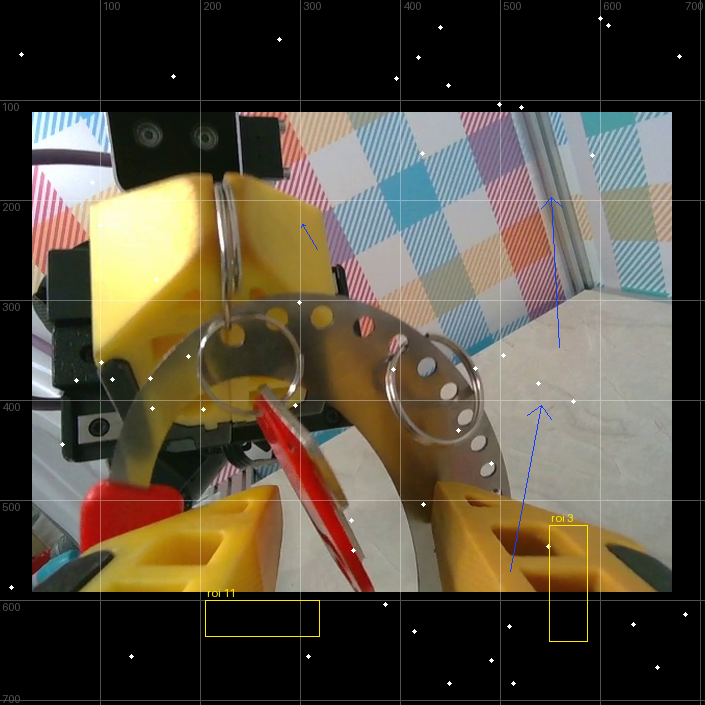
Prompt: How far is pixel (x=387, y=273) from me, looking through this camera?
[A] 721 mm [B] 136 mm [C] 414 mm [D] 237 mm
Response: A

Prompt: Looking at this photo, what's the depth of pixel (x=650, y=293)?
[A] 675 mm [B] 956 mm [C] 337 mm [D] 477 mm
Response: A

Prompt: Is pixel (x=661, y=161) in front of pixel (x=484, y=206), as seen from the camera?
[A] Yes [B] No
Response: A

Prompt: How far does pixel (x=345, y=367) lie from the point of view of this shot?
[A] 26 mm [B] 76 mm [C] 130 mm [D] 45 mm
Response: B

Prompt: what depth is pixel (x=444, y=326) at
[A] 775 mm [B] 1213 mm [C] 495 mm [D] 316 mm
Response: A

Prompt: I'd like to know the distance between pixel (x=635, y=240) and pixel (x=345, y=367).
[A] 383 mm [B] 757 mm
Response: B

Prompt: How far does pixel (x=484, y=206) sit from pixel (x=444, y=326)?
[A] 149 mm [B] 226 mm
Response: B

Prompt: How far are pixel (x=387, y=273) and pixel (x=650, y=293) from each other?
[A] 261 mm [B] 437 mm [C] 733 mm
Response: B

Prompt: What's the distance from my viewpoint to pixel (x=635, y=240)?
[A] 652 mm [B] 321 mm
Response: A

